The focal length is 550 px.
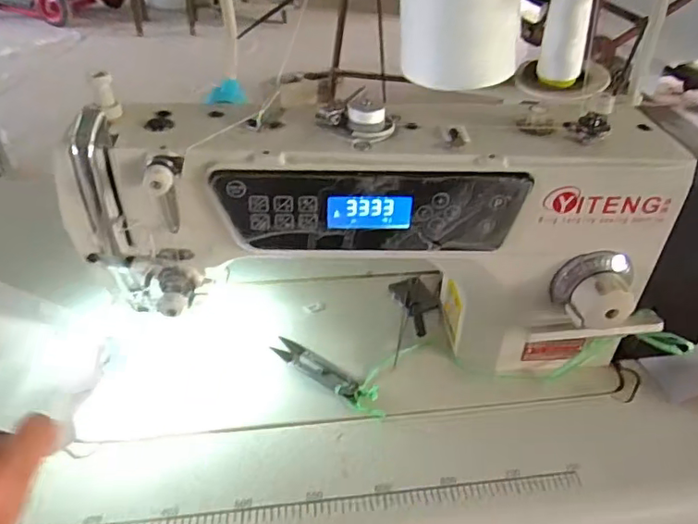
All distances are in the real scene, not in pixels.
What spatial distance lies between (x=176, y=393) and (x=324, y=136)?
253 mm

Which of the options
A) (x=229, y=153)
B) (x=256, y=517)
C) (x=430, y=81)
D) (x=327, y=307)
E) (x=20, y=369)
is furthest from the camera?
(x=430, y=81)

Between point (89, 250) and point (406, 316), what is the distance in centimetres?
27.8

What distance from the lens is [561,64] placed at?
2.181 feet

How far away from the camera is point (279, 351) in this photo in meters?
0.507

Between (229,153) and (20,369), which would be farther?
(20,369)

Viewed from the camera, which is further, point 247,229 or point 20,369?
point 20,369

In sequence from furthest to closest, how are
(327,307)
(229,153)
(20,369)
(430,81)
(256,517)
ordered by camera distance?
(430,81)
(327,307)
(20,369)
(256,517)
(229,153)

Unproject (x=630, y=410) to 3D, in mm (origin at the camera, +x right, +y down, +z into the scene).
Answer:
(236, 124, 450)

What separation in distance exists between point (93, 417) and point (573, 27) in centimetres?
64.2

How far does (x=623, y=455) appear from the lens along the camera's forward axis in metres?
0.429

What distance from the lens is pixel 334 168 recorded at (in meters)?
0.356

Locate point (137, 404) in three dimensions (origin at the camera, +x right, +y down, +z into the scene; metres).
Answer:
(-0.171, 0.115, 0.464)

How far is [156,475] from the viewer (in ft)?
1.380

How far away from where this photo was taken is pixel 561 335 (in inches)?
16.67

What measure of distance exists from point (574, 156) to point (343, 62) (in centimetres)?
196.0

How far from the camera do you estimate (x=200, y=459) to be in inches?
17.00

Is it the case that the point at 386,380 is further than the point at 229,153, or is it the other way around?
the point at 386,380

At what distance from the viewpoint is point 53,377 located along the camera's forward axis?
44.7 cm

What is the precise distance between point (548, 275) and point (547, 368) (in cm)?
9.8

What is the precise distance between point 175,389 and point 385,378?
6.96 inches

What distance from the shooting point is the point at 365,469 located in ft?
1.365

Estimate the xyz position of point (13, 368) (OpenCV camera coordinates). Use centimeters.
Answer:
(-24.7, 7.9, 42.8)
